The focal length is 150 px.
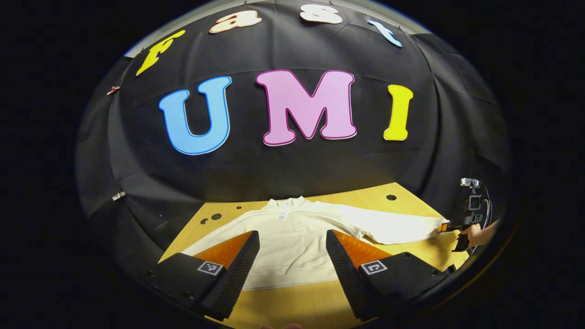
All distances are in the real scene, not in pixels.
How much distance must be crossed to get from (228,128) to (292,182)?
0.36m

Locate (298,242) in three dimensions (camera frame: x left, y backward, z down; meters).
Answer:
(-0.024, -0.434, 0.284)

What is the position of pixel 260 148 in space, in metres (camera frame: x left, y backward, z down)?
(0.115, -0.535, -0.083)

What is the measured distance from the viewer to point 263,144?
1.726 feet

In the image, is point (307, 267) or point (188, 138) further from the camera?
point (188, 138)

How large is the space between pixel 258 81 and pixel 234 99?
0.11 meters

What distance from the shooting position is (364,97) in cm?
44.4

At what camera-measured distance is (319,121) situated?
0.49 m

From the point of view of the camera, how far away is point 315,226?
19.91 inches

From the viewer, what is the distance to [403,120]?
1.580 ft

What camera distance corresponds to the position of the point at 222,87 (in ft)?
1.31

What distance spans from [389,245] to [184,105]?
91.2 cm

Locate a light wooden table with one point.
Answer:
(292, 305)

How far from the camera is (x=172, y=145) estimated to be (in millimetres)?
480

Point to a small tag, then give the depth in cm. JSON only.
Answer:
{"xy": [284, 213], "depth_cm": 60.3}

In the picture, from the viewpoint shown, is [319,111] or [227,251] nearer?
[227,251]

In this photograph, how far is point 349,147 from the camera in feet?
1.81

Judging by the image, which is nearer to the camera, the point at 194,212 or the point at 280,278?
the point at 280,278

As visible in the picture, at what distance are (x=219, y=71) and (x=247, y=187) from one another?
563 millimetres
